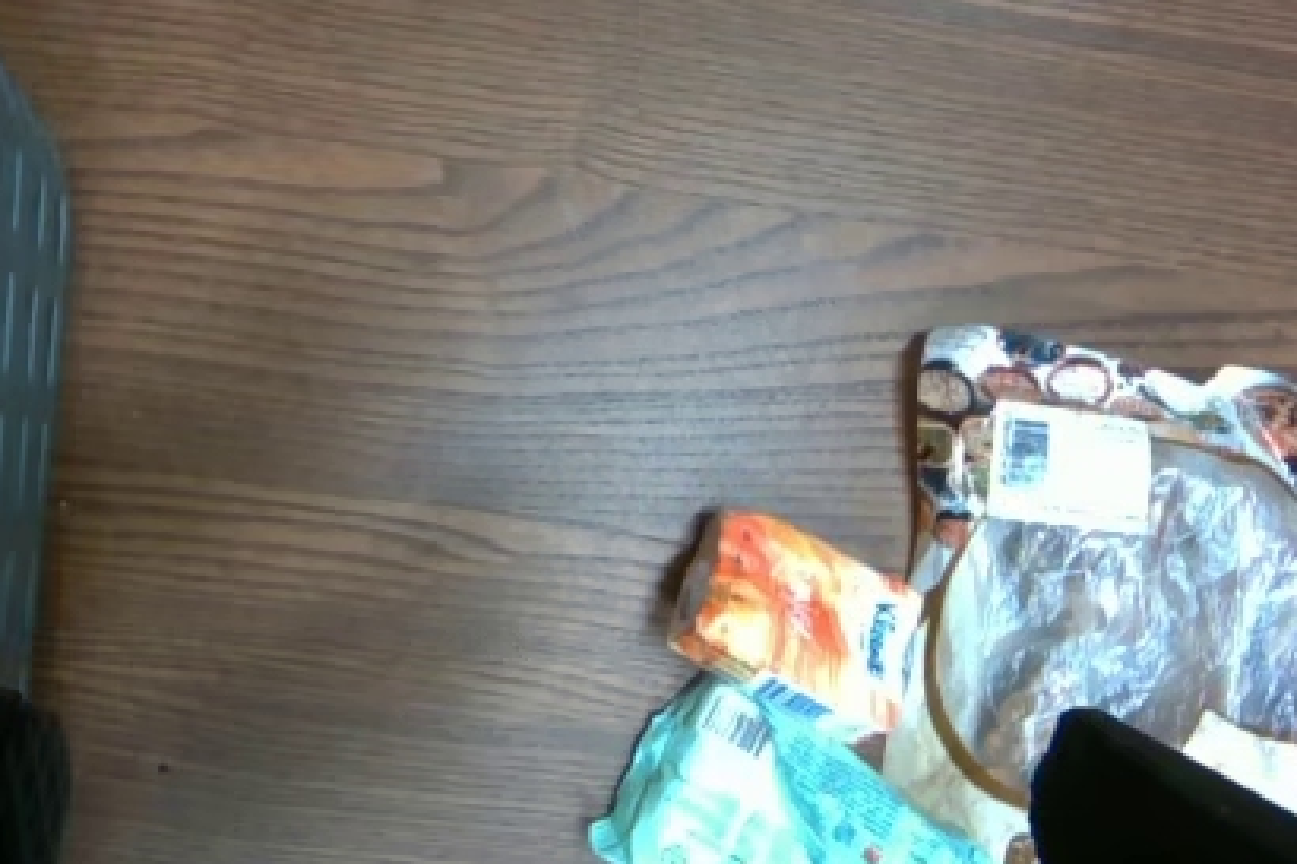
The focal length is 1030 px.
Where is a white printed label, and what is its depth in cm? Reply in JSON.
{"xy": [1077, 466], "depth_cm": 34.1}
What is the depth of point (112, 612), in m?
0.346
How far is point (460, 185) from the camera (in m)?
0.367
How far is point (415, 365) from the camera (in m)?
0.361
